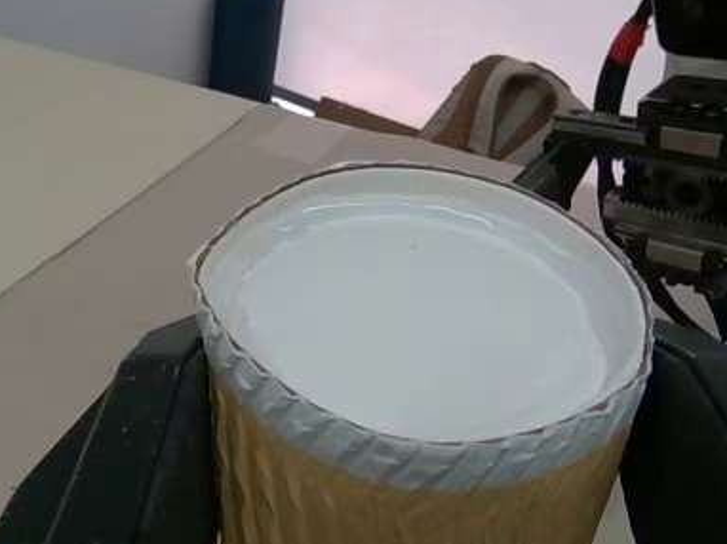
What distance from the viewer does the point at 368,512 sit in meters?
0.069

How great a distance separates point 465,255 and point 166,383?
43mm

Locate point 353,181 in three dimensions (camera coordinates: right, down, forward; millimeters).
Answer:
(-1, -13, 108)

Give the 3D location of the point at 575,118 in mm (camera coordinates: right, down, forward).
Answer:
(70, -51, 251)

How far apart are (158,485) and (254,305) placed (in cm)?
2.6

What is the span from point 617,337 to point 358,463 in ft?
0.109

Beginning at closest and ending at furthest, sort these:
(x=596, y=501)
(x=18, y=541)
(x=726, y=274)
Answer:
(x=18, y=541), (x=596, y=501), (x=726, y=274)

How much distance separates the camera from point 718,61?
23.9cm

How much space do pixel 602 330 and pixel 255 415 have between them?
0.129 ft

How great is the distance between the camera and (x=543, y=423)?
2.76 inches

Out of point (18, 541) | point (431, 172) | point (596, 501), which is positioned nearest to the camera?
point (18, 541)

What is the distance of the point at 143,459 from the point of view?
0.064m

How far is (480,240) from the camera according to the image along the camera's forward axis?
102mm

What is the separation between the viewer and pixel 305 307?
0.085 meters

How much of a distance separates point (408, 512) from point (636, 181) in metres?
0.214

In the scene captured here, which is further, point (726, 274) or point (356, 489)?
point (726, 274)

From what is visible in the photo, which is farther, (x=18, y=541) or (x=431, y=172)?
(x=431, y=172)

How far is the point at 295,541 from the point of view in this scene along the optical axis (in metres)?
0.073

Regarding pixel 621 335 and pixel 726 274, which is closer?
pixel 621 335

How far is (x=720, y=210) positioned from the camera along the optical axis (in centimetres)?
24.1

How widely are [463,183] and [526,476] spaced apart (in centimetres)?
5.3

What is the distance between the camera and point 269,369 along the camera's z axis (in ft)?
0.240

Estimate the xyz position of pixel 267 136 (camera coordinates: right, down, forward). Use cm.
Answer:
(-8.1, -11.5, 63.9)
